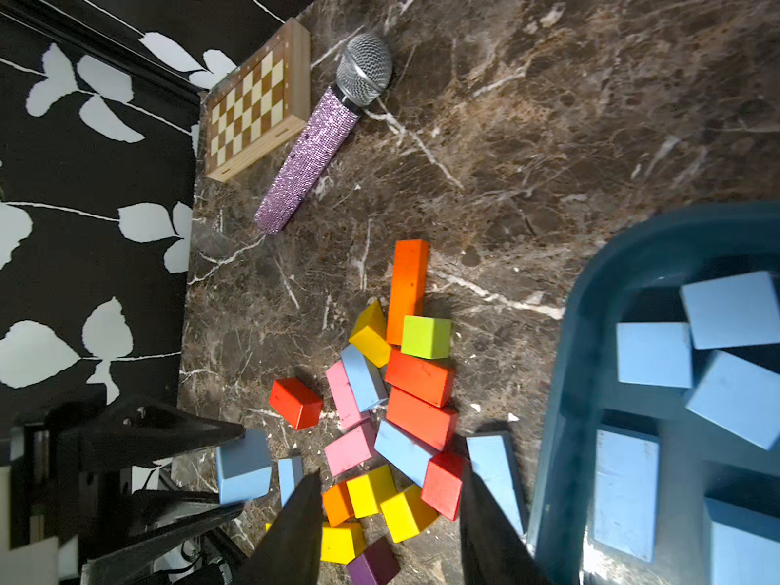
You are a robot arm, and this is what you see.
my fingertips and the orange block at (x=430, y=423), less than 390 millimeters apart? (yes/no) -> Yes
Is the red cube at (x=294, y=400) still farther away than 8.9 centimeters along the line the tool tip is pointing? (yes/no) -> Yes
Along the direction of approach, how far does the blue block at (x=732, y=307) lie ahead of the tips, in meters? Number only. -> 0.073
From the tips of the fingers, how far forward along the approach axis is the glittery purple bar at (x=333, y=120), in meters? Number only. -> 0.319
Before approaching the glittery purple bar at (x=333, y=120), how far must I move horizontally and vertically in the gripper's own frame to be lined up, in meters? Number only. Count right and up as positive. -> [-0.058, 0.092]
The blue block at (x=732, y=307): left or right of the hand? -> right
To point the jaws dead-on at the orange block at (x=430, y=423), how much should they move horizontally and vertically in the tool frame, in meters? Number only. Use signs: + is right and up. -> [0.035, -0.114]
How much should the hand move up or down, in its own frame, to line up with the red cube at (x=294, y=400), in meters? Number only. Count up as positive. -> -0.164
